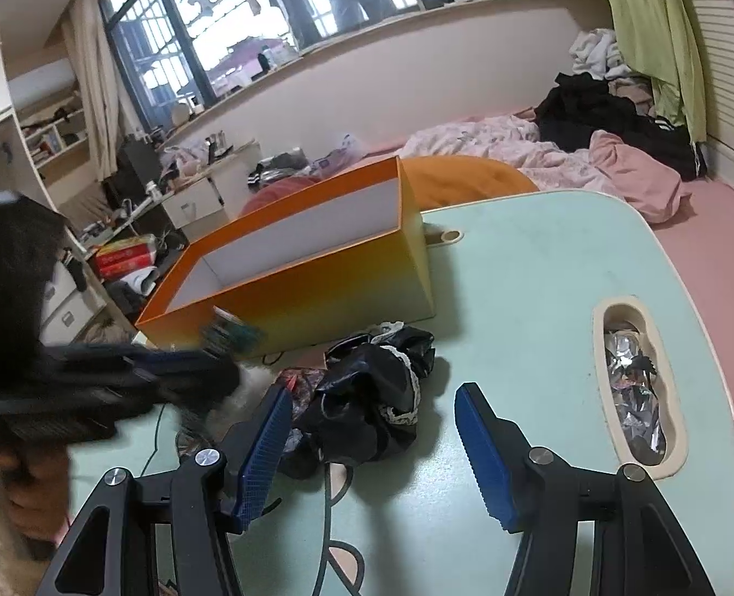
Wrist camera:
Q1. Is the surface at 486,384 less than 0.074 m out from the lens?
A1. no

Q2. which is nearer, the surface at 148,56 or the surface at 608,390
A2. the surface at 608,390

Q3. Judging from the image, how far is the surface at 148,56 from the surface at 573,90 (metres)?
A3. around 2.399 m

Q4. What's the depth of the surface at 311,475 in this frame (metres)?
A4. around 0.159 m

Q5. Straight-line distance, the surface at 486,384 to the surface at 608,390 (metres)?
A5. around 0.065 m

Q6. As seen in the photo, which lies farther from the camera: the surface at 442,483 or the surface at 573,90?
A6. the surface at 573,90

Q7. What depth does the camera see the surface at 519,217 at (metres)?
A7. around 0.251 m

